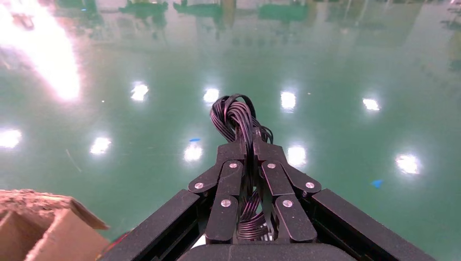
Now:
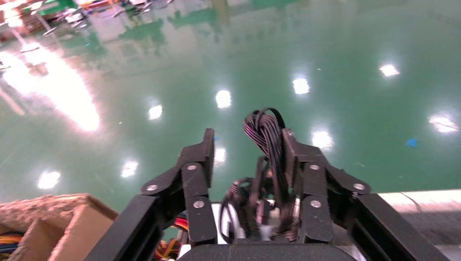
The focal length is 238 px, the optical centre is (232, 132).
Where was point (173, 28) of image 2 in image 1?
[177, 15]
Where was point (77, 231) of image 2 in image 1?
[56, 236]
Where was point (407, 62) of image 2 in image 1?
[388, 102]
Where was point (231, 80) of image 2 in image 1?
[222, 81]
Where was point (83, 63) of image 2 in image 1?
[75, 28]
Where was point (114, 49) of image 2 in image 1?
[111, 21]
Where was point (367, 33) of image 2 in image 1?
[359, 67]
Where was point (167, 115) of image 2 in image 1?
[152, 103]
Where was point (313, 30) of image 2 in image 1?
[311, 52]
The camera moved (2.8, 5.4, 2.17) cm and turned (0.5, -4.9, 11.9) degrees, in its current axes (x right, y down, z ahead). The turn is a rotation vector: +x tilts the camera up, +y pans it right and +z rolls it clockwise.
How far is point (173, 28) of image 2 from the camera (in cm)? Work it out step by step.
Match in image 1: (177, 15)
Lens distortion: small
With the camera's turn undone = (177, 15) rotated by (-0.5, 4.9, -11.9) degrees = (176, 31)
Parallax in x = 176 − 173 = 3 px, too small to triangulate
Estimated depth ≈ 453.7 cm
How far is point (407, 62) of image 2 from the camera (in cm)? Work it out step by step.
Match in image 1: (388, 102)
Lens distortion: small
With the camera's turn undone = (388, 102) rotated by (-0.5, 4.9, -11.9) degrees = (408, 67)
Parallax in y = 67 − 62 = 5 px, too small to triangulate
Estimated depth ≈ 220.0 cm
